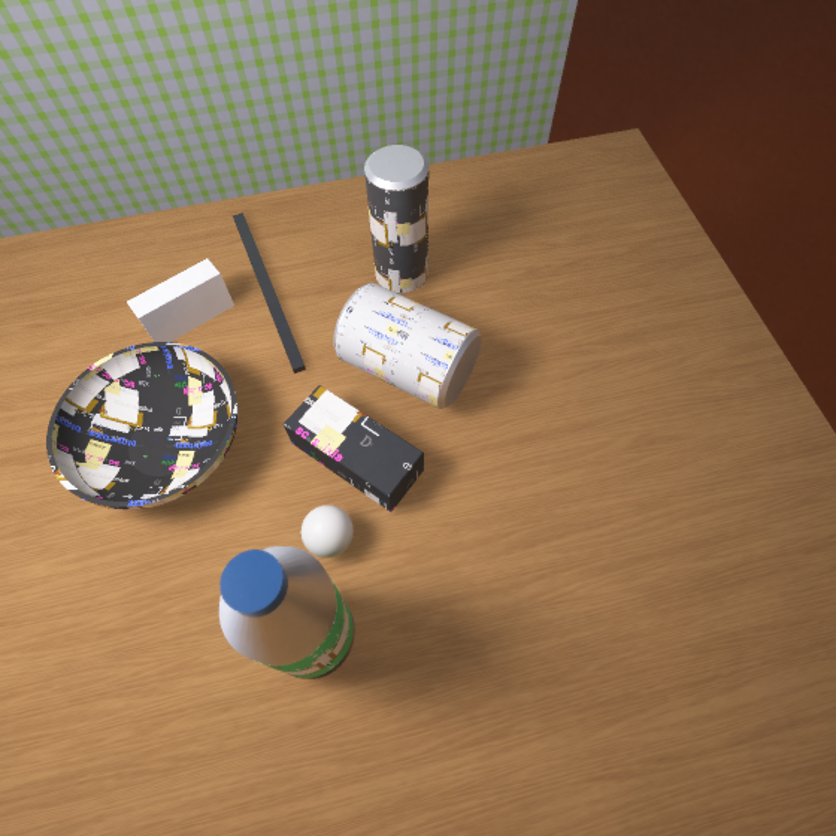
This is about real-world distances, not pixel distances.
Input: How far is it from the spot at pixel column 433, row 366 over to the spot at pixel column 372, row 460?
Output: 0.089 m
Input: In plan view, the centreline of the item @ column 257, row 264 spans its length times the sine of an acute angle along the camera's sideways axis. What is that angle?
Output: 22 deg
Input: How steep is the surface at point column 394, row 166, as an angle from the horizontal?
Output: 0 deg
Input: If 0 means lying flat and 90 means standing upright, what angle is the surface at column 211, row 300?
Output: 90 deg
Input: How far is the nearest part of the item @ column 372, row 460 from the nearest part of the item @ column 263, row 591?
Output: 0.077 m
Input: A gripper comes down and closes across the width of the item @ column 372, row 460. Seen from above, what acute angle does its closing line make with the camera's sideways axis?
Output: 53 deg
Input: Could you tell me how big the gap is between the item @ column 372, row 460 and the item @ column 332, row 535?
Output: 0.025 m
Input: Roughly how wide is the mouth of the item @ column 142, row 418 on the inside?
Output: 0.140 m
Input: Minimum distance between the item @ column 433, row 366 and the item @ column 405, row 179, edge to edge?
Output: 0.031 m
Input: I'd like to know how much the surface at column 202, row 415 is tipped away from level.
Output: 31 deg
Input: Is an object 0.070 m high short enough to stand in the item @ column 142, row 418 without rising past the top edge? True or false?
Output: false
